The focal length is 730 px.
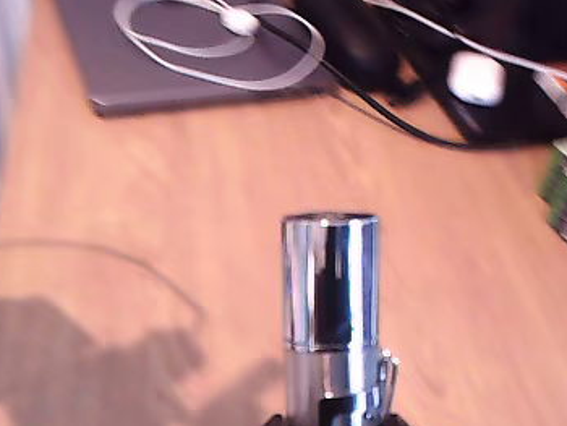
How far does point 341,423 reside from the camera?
11.9 cm

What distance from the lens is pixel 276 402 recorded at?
0.443 m

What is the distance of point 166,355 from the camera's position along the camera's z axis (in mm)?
461

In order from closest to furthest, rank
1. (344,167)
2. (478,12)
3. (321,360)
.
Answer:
(321,360)
(344,167)
(478,12)

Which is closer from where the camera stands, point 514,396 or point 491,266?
point 514,396

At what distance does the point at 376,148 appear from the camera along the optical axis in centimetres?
65.5

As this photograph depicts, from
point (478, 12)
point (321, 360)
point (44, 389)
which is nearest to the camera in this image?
point (321, 360)

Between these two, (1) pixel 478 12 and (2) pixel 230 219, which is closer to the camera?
(2) pixel 230 219

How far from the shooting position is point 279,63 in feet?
2.338

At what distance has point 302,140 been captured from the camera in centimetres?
65.2

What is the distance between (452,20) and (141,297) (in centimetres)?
48.7

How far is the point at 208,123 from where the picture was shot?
0.652 m

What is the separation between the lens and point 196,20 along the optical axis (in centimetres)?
75.1

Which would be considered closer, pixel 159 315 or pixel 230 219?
pixel 159 315

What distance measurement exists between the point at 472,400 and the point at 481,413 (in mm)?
11

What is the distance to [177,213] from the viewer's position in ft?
1.845

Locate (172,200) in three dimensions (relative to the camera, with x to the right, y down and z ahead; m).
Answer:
(-0.085, -0.009, 0.572)

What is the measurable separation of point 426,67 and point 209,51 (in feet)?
0.692

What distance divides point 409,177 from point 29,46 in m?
0.368

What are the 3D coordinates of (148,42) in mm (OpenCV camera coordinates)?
(-124, -156, 709)

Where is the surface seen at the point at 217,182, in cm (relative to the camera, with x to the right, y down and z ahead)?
(-5.2, -2.4, 59.5)

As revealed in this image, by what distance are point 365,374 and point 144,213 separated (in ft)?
1.490

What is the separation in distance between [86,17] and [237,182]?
255 millimetres
